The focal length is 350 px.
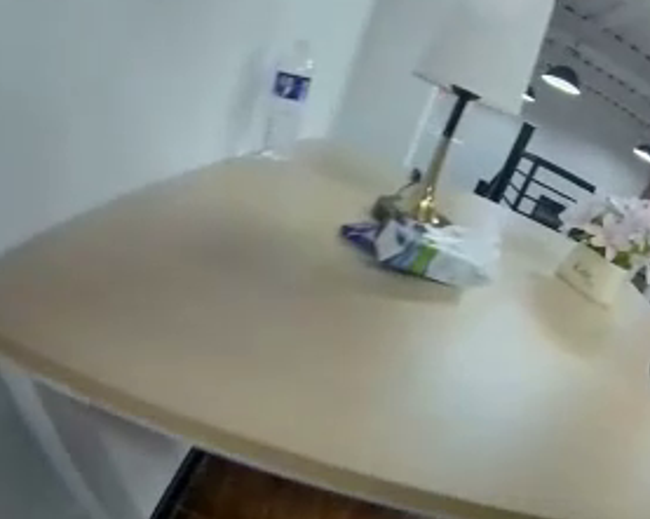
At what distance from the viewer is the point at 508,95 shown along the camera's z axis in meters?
0.428

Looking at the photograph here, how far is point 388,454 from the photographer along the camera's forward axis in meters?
0.179

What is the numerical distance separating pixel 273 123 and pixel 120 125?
12.94 inches

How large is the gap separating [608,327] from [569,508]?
16.25 inches

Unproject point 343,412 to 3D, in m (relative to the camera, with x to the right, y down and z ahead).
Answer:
(0.009, 0.092, 0.204)

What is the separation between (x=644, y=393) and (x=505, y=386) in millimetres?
239

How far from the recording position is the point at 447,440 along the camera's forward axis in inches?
7.69

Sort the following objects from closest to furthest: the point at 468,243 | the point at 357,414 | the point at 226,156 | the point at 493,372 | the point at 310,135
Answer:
the point at 357,414
the point at 493,372
the point at 468,243
the point at 226,156
the point at 310,135

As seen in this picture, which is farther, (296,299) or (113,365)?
(296,299)

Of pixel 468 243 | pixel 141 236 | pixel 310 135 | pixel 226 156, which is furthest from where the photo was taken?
pixel 310 135

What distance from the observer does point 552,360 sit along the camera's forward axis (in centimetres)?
31.1

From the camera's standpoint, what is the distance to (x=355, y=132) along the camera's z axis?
1.343m

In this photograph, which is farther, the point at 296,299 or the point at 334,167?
the point at 334,167

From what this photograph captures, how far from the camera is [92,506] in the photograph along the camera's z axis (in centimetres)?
36.2

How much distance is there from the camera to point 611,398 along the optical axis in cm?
27.3

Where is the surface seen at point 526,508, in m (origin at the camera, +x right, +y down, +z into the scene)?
(0.119, 0.146, 0.152)

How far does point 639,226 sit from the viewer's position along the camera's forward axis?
0.449 m

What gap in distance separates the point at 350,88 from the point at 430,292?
1.107m

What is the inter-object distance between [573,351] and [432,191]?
312mm

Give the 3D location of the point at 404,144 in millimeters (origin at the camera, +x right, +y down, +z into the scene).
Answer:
(282, -439, 1344)

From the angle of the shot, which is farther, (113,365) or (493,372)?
(493,372)

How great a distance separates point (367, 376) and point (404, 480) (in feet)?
0.273

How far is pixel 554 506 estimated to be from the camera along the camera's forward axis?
0.155 m
